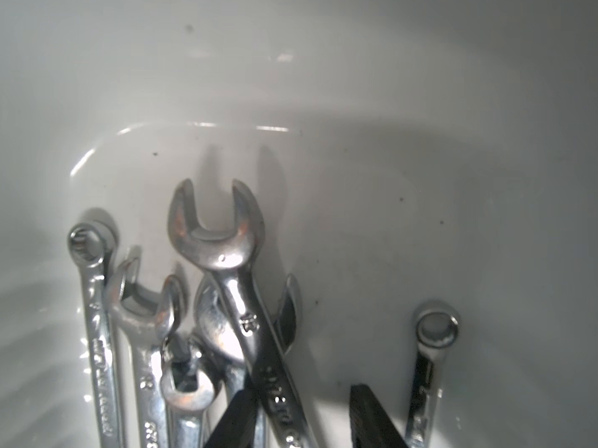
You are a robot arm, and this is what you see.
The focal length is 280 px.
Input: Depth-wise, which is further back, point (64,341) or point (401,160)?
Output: point (64,341)
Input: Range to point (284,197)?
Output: 0.087 metres
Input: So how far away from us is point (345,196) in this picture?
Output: 0.085 metres
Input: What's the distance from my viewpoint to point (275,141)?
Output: 0.083 metres
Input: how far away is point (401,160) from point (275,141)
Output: 0.036 metres
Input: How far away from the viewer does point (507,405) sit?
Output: 0.091 metres
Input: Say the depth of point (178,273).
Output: 0.096 metres
